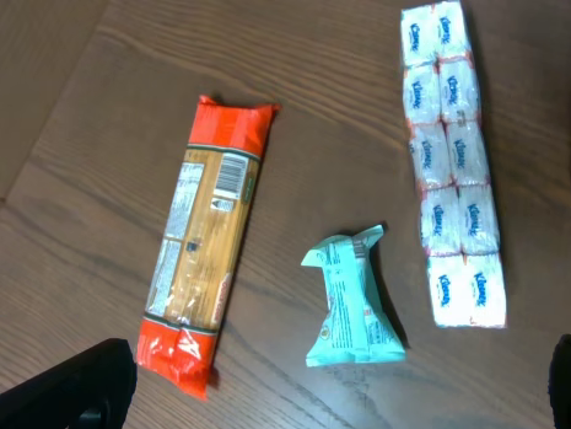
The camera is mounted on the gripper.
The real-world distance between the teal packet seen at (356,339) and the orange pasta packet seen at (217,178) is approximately 20.7 cm.
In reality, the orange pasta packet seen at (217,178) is 7.8 cm wide.
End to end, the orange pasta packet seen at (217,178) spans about 27.8 cm.
